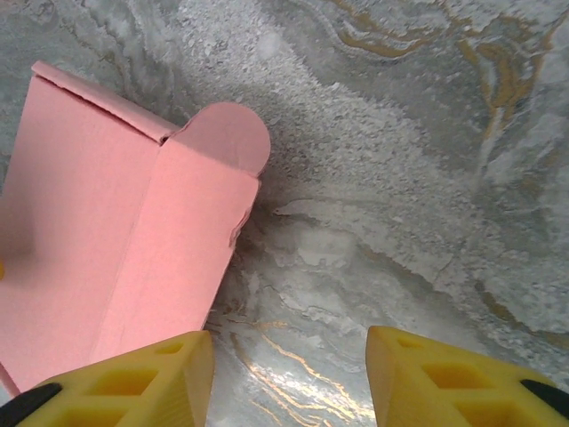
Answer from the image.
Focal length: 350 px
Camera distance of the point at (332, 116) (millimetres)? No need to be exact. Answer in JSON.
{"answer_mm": 139}
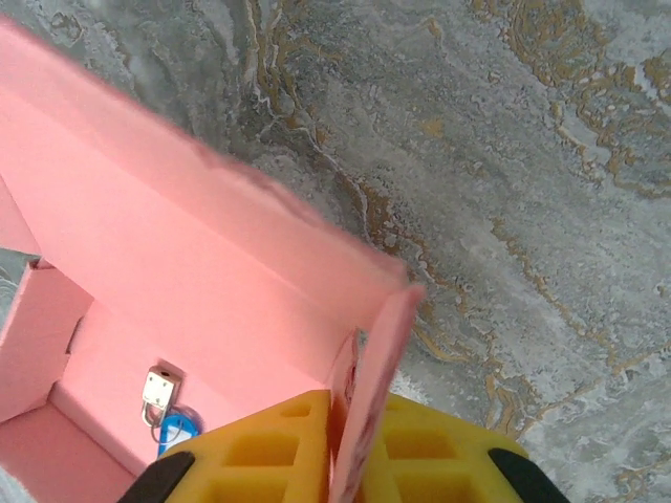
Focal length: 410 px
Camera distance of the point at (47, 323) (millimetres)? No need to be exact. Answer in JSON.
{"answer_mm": 214}
